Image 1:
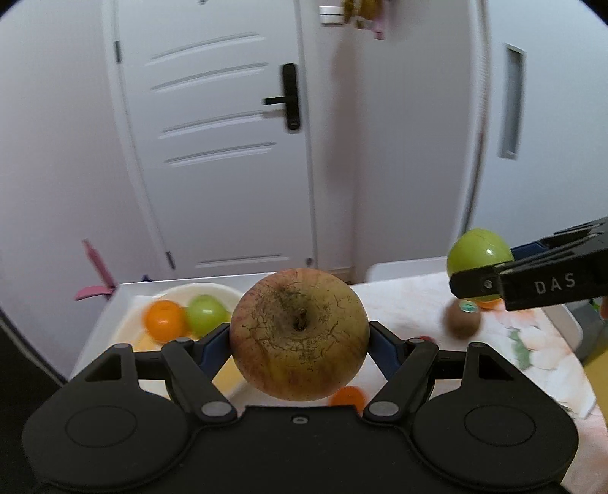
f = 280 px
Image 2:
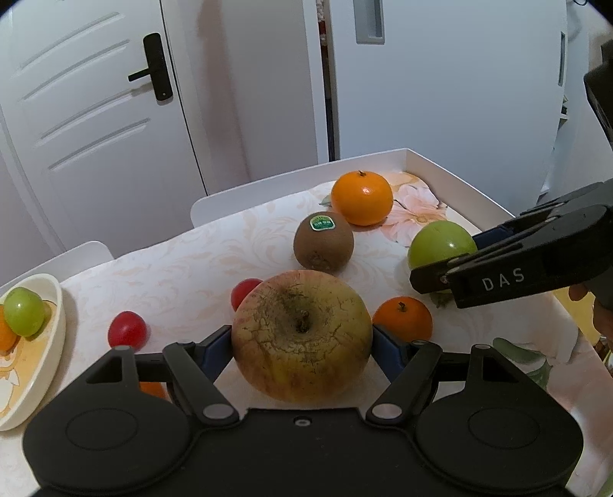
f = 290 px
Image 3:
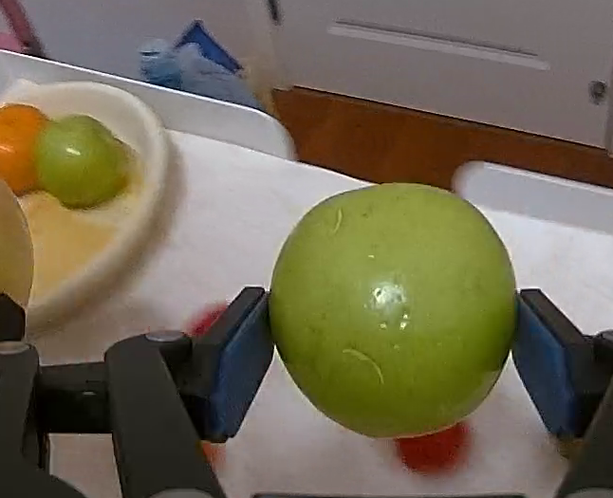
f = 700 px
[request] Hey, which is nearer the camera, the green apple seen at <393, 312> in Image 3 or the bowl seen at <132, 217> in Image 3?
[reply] the green apple
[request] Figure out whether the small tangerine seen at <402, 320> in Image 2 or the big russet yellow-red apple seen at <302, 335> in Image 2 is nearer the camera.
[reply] the big russet yellow-red apple
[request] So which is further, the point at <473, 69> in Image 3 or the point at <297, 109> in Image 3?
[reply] the point at <297, 109> in Image 3
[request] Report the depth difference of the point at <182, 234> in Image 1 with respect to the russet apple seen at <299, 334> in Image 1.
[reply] approximately 1.197 meters
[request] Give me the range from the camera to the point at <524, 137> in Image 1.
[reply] approximately 0.339 meters
